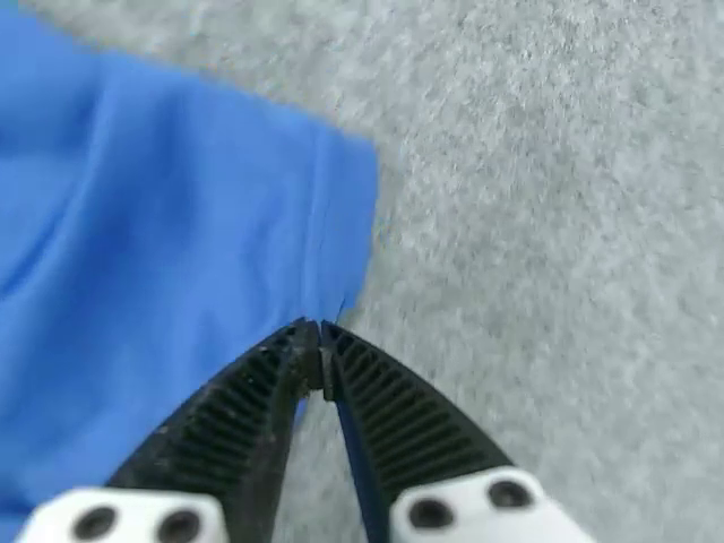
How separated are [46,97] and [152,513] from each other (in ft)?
0.40

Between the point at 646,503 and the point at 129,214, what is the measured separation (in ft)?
0.94

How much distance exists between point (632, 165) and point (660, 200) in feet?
0.08

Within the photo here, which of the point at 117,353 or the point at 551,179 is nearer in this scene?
the point at 117,353

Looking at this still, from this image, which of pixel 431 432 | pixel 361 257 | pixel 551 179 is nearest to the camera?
pixel 431 432

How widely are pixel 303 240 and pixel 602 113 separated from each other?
149 millimetres

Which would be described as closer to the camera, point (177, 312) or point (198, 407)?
point (198, 407)

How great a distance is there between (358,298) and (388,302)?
0.043 ft

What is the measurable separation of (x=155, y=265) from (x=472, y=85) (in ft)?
0.44

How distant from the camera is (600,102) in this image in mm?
226

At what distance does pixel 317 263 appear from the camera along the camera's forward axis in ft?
0.57

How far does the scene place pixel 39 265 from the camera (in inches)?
5.85

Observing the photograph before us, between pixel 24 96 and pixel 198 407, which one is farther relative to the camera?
pixel 24 96

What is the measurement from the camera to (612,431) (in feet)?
0.84

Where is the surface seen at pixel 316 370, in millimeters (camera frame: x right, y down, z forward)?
(-9, 26, 125)

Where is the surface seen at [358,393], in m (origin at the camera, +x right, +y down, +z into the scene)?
(0.001, 0.026, 0.105)

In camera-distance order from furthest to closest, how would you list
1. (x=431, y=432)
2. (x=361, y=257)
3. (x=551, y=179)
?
(x=551, y=179), (x=361, y=257), (x=431, y=432)

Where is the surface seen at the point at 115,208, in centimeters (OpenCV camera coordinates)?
(-7.2, -1.7, 15.5)

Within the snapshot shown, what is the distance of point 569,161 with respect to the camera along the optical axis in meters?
0.22

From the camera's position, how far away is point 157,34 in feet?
0.52

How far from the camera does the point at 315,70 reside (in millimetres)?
178

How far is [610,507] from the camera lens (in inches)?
10.29

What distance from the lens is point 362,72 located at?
18.3 cm
